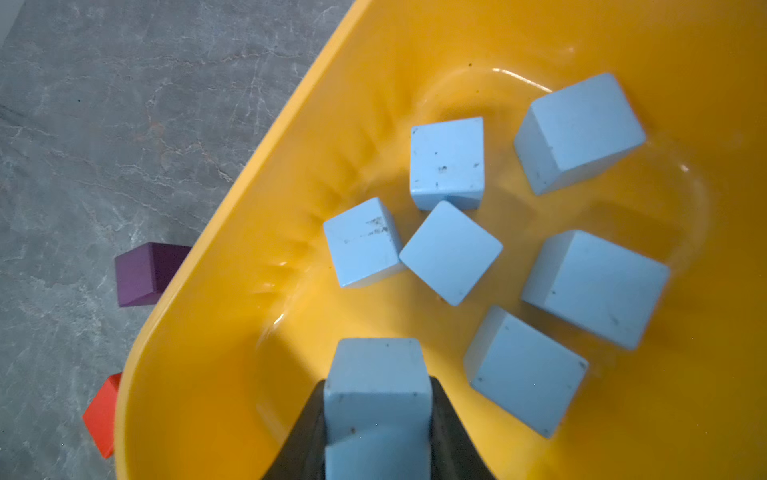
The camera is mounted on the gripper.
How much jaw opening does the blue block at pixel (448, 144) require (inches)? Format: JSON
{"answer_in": 1.2}
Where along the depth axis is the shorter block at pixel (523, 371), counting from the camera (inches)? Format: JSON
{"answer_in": 3.8}
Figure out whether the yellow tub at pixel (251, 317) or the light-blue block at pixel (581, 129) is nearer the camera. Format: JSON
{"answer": "light-blue block"}
